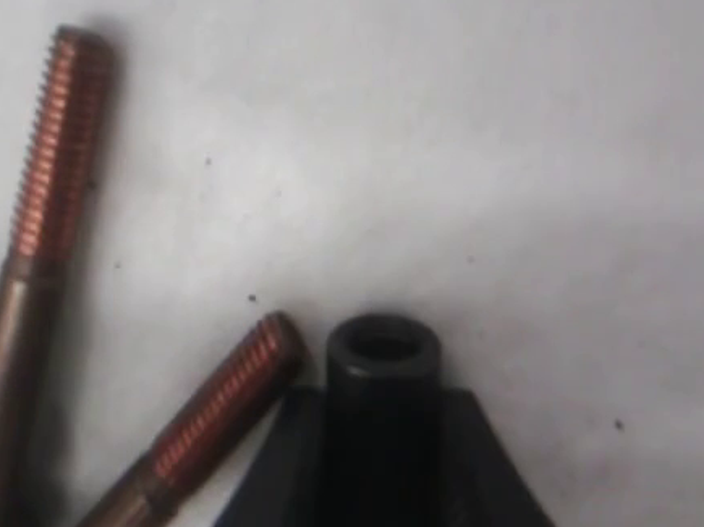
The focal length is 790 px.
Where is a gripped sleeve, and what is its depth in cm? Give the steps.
Pixel: (384, 467)
Endpoints: (324, 470), (439, 474)
Size in the image = √((439 - 324)² + (474 - 470)²) = 115 px
True size ≈ 1.4 cm
Distance from the camera = focal length · true size / size in the image = 790 · 1.4 / 115 = 9.6 cm
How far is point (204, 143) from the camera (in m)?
0.109
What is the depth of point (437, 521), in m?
0.105
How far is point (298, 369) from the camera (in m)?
0.113
